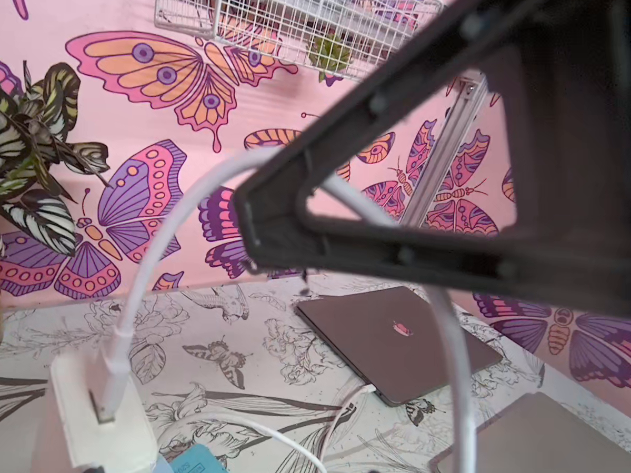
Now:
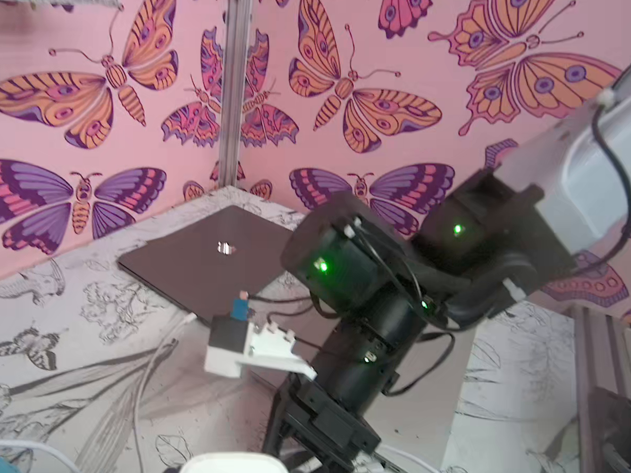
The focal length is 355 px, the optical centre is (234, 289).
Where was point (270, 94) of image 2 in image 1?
[474, 192]
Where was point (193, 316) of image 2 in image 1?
[372, 389]
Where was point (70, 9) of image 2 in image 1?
[330, 83]
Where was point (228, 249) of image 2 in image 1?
[403, 330]
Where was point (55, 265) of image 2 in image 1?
[240, 290]
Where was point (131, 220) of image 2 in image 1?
[306, 271]
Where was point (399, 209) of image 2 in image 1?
[615, 354]
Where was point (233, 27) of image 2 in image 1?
[453, 123]
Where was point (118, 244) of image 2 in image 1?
[293, 290]
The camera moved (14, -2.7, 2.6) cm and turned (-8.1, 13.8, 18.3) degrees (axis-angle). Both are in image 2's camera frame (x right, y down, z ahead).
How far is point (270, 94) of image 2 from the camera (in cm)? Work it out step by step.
Match in image 1: (474, 192)
Lens distortion: small, but non-square pixels can throw off triangulation
Depth ≈ 77.7 cm
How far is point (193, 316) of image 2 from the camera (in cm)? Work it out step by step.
Match in image 1: (372, 389)
Lens distortion: small
Without the rotation = (372, 389) rotated by (8.1, -13.8, -18.3) degrees = (294, 302)
Disparity in x = 294 - 193 = 101 px
Pixels from centre = 294 - 234 = 60 px
Depth = (focal length * move right - pixels from centre * move ahead) / disparity = (355 * 14 - 60 * 2.6) / 101 = (4970 - 156) / 101 = 4814 / 101 = 47.7 cm
